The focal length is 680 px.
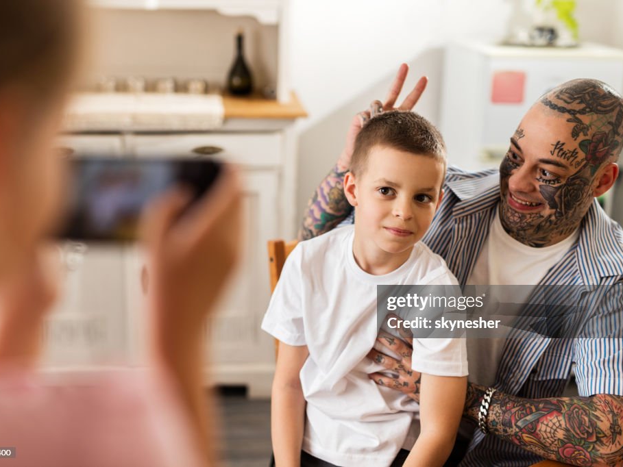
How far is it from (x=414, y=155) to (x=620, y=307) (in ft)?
1.58

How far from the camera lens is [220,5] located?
96.2 inches

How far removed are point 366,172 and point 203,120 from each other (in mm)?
1304

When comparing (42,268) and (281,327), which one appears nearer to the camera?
(42,268)

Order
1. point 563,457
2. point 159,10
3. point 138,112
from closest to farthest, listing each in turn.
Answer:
1. point 563,457
2. point 138,112
3. point 159,10

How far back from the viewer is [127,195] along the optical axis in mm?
277

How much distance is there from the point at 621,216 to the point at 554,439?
2.17 meters

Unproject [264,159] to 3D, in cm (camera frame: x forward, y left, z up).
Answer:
(250, 17, 27)

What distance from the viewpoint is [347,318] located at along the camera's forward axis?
1.23 meters

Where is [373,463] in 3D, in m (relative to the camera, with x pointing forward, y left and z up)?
(1.20, -0.11, -0.41)

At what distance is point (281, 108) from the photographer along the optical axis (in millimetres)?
2517

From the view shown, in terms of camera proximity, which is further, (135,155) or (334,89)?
(334,89)

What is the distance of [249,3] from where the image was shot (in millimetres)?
2466

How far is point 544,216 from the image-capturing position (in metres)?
1.30

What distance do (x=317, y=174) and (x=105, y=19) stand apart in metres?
2.82

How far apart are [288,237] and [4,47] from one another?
2294 mm

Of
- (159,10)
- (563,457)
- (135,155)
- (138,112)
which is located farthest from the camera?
(159,10)

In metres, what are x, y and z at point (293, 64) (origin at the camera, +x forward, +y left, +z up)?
(2.96, 0.08, 0.74)

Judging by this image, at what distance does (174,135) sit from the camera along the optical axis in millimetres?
2406

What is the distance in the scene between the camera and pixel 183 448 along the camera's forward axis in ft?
0.99

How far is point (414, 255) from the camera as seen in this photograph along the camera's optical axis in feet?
4.10

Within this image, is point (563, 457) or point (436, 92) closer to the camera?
point (563, 457)

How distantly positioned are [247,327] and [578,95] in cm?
169
